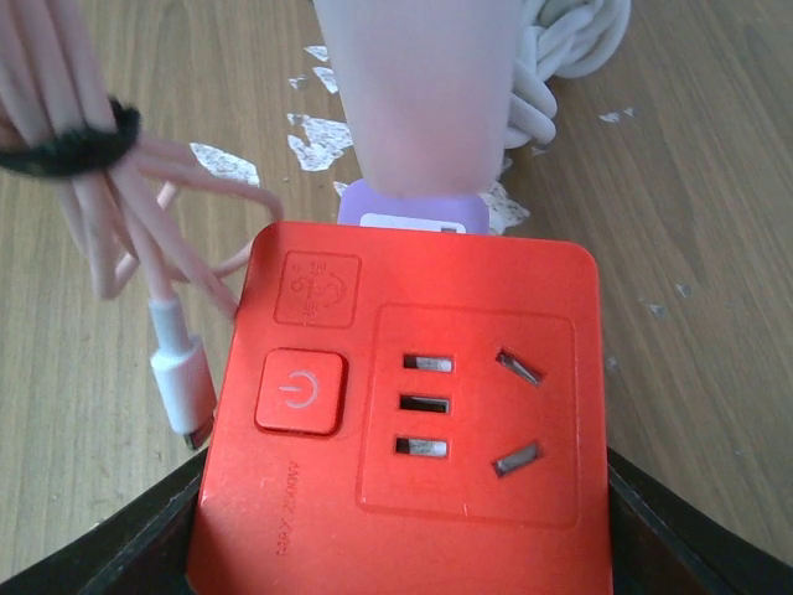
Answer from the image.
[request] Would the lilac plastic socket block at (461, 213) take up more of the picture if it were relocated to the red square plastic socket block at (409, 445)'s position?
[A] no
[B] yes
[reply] B
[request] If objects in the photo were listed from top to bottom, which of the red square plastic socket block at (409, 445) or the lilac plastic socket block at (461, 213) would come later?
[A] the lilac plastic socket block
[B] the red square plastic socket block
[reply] B
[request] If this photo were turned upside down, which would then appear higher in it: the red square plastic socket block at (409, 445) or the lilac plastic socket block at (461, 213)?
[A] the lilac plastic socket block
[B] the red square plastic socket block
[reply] B
